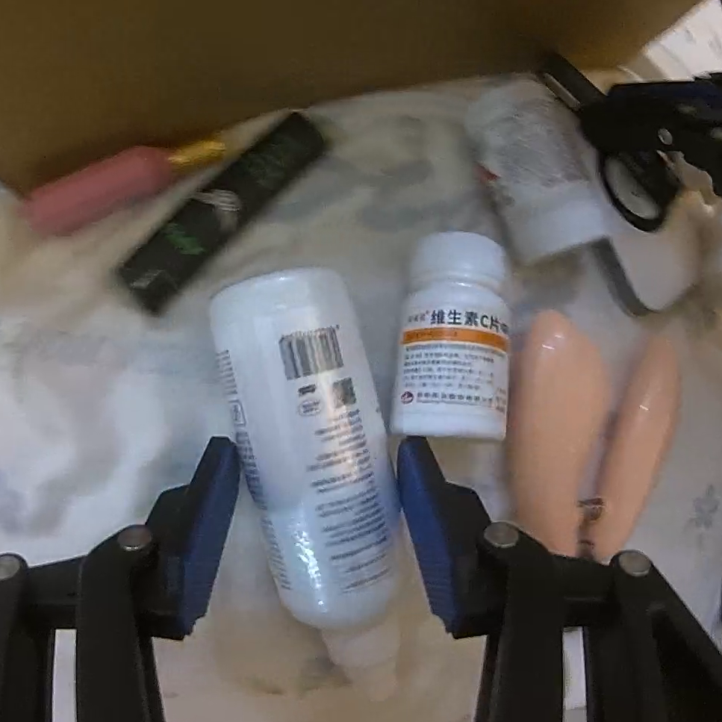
Pulling a string tight with the pink tube @ (98, 191) as the anchor and the black tube @ (218, 219) as the far end, which way does it stretch in the image, left or right?

right

Suppose the picture is mirrored left-to-right. Is the pink tube @ (98, 191) then to the left or right of the white-blue bottle @ (307, 429)?

right

Which way should a virtual pan shift the view, left or right, so that the black tube @ (218, 219) drifts toward the edge?

right

